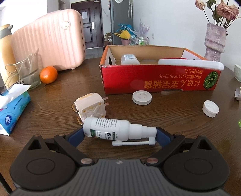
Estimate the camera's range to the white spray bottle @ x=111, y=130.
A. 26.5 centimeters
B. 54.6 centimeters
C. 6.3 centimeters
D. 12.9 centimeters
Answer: D.
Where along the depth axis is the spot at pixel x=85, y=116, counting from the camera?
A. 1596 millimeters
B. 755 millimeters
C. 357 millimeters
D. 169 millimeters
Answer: D.
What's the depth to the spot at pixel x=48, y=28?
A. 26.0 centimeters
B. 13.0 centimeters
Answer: A.
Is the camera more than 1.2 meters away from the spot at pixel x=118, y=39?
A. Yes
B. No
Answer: A.
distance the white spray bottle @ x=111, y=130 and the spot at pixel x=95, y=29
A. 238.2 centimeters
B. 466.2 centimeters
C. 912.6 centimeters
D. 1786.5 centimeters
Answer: B.
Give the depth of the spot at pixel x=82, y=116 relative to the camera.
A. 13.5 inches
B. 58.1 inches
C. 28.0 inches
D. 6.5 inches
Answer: D.
